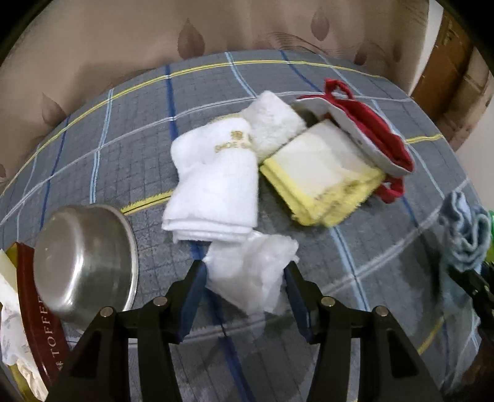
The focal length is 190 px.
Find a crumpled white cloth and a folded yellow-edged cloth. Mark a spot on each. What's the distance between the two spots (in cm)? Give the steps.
Crumpled white cloth: at (252, 274), depth: about 10.2 cm
Folded yellow-edged cloth: at (321, 173), depth: about 11.5 cm
Offset in the image plane: about 7.5 cm
Depth offset = 11.5 - 10.2 = 1.3 cm
Straight-line distance = sqrt(offset in the image plane^2 + depth offset^2) = sqrt(7.5^2 + 1.3^2) = 7.6 cm
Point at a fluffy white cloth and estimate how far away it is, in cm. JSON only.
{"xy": [273, 122], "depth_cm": 12.6}
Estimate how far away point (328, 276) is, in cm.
12.1
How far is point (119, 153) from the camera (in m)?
0.171
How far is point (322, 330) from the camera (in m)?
0.061
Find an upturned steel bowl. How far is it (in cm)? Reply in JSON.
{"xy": [83, 263], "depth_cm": 8.8}
